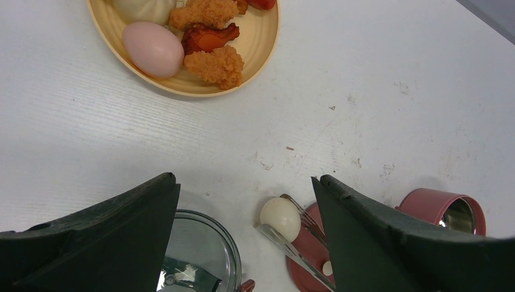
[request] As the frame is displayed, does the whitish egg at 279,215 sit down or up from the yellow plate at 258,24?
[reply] down
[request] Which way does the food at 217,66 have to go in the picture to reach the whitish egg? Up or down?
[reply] down
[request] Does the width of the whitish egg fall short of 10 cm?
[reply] yes
